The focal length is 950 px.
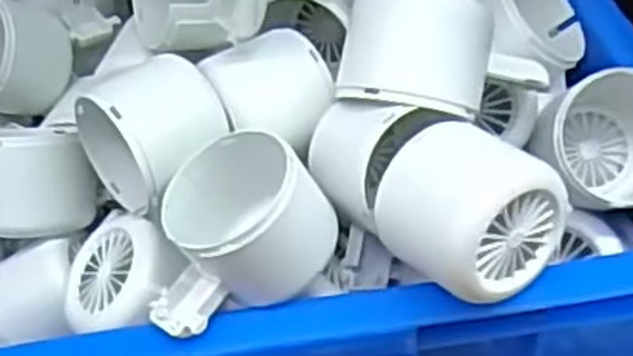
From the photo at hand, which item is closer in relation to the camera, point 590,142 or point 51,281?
point 51,281

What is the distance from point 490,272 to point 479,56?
9.1cm

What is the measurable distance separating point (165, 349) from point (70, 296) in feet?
0.20

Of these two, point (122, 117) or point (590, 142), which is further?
point (590, 142)

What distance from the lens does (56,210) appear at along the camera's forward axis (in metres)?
0.43

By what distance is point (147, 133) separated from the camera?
37.2 cm

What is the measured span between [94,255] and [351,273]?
0.360ft

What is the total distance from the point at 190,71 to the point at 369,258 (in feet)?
0.36

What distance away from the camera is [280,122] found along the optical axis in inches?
15.67

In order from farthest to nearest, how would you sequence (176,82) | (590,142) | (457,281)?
(590,142) → (176,82) → (457,281)

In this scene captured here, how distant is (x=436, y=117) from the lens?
0.37 meters

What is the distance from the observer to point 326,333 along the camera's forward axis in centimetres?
37.4

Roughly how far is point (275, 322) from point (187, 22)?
0.435ft

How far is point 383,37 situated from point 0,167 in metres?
0.18

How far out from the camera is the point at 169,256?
1.235 feet

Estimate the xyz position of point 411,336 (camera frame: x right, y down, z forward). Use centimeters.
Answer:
(3.7, 6.3, 37.8)

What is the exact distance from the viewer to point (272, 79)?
1.322 ft

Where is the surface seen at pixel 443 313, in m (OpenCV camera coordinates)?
(0.050, 0.054, 0.383)

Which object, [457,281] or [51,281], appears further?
[51,281]

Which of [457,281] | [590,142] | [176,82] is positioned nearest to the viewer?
[457,281]

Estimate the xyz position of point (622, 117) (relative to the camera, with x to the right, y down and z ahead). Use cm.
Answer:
(14.1, -2.7, 46.1)

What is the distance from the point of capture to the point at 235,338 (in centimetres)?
36.8

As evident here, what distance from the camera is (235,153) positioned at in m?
0.38
